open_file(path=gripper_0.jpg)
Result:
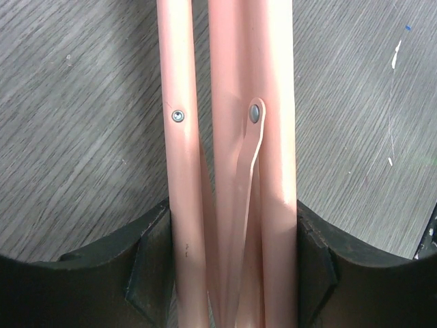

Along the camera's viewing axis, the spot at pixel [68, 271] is 51 mm out.
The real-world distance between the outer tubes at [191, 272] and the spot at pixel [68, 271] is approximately 71 mm.
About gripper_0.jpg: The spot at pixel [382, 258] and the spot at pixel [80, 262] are 69 mm apart.
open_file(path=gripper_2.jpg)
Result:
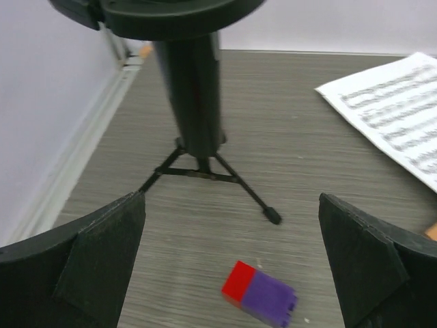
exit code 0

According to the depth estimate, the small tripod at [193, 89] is 176 mm from the camera.
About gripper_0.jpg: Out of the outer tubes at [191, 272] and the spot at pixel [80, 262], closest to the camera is the spot at pixel [80, 262].
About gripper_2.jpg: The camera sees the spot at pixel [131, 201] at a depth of 135 mm.
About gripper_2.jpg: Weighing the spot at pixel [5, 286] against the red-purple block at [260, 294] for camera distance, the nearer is the spot at pixel [5, 286].
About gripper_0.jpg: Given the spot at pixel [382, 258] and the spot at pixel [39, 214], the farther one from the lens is the spot at pixel [39, 214].
